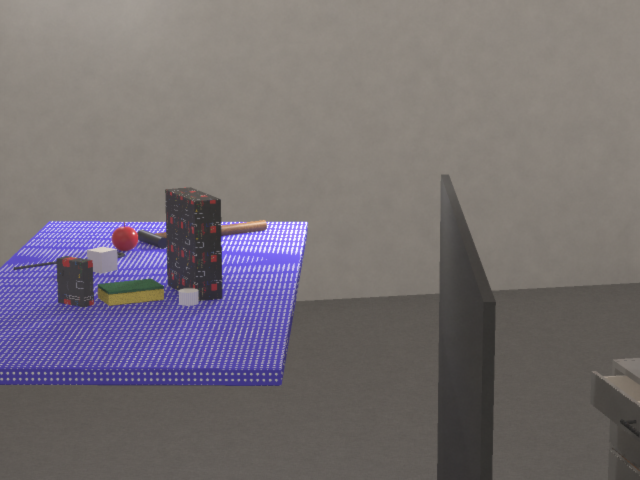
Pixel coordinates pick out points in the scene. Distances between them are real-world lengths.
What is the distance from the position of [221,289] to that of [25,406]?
2422 millimetres

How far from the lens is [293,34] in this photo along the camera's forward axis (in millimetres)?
6429

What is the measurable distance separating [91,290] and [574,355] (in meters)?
3.22

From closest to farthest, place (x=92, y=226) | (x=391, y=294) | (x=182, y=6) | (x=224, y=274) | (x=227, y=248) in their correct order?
(x=224, y=274) < (x=227, y=248) < (x=92, y=226) < (x=182, y=6) < (x=391, y=294)

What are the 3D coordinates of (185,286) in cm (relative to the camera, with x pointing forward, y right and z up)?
(299.6, -26.6, -9.2)

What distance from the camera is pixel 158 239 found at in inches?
135.27

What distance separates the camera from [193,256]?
2.94 metres

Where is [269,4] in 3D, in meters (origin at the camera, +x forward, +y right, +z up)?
(6.383, -0.212, 0.991)

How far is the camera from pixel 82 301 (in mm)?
2907

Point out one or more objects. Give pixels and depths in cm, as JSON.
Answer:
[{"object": "box", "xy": [194, 242], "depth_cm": 293.0}, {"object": "cap", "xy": [188, 297], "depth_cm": 291.5}]

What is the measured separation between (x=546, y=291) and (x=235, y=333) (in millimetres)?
4271

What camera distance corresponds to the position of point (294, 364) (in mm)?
5690

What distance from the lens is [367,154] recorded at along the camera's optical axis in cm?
659.9

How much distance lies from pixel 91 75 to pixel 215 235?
349.2 centimetres

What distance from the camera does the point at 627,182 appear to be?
687.8 cm

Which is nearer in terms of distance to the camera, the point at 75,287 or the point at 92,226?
the point at 75,287

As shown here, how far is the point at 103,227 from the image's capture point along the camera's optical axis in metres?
3.69

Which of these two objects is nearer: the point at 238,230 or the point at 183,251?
the point at 183,251
